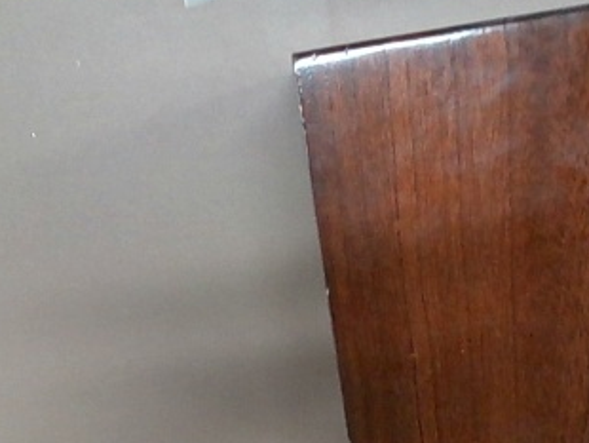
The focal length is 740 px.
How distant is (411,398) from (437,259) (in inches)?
2.76

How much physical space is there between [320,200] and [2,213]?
0.318 m

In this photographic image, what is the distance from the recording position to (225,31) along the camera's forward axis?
0.541m

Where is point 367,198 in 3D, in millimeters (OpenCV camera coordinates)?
(33, -10, 348)

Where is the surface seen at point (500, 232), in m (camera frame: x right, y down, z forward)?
(0.096, 0.006, 0.351)

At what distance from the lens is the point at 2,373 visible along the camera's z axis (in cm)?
57.7

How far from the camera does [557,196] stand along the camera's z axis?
350 millimetres

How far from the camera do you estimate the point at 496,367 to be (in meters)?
0.361

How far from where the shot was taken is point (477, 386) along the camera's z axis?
36.2 cm

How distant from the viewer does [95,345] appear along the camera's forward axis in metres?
0.574

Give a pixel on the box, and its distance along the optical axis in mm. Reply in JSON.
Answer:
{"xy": [578, 324], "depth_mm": 359}

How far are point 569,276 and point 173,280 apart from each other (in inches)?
12.15

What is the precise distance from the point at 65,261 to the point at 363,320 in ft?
0.975

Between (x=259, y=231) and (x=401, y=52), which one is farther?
(x=259, y=231)

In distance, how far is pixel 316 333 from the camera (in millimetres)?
574

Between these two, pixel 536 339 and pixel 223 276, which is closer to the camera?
pixel 536 339

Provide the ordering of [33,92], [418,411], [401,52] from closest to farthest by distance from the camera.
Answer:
[401,52] < [418,411] < [33,92]

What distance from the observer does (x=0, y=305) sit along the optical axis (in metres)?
0.568
